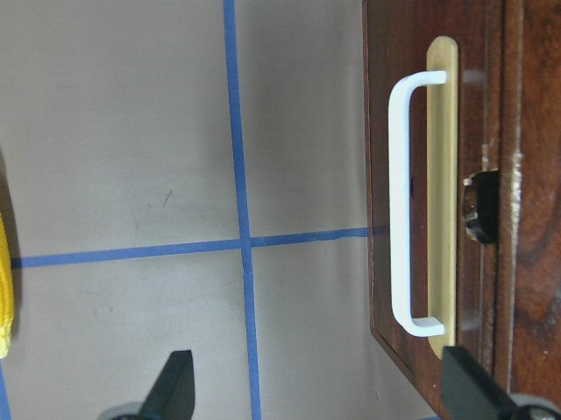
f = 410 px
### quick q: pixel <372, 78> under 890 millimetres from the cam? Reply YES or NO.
YES

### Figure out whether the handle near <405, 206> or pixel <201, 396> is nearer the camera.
handle near <405, 206>

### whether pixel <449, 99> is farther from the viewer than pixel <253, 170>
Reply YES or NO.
NO

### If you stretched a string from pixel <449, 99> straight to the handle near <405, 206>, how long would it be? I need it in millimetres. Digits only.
69

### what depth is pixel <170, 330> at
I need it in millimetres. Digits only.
406

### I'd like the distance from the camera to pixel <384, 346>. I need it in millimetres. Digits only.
401

